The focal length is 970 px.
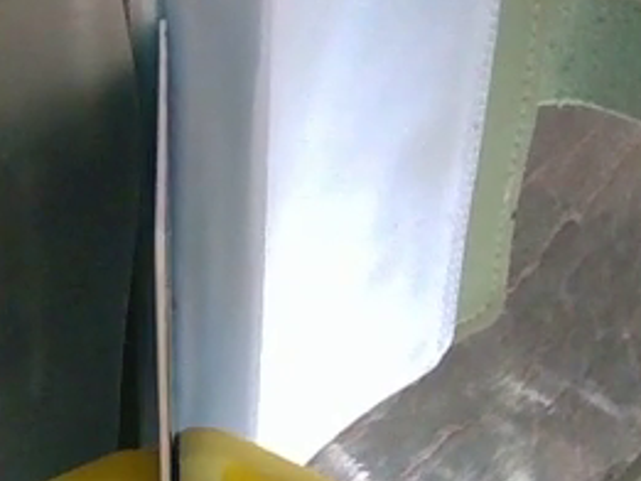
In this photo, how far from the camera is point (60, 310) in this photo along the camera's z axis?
119 mm

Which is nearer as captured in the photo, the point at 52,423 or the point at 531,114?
the point at 52,423

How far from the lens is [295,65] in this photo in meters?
0.12

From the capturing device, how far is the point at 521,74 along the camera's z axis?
0.600ft

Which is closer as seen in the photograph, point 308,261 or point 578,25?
point 308,261

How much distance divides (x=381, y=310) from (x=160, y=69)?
6.0cm

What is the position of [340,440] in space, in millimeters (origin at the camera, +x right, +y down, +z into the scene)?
(3, 36, 184)

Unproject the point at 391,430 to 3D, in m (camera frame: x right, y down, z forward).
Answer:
(0.013, 0.036, 0.197)

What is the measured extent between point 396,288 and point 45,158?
66mm

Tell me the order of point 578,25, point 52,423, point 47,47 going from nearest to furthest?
point 47,47 < point 52,423 < point 578,25

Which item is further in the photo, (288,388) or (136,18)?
(288,388)

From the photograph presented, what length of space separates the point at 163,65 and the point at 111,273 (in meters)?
0.03

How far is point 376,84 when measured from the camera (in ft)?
0.43

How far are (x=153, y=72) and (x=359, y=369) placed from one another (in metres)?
0.06

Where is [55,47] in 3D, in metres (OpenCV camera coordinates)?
(-0.029, -0.021, 0.104)

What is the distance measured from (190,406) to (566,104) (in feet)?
0.35

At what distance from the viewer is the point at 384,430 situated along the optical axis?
194 millimetres

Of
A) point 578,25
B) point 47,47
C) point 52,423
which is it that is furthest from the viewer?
point 578,25

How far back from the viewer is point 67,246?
4.56 inches

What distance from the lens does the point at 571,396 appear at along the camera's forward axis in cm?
26.3

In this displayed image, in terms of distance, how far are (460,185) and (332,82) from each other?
4.3 cm

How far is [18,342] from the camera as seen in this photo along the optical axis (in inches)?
4.56

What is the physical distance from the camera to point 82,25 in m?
0.10
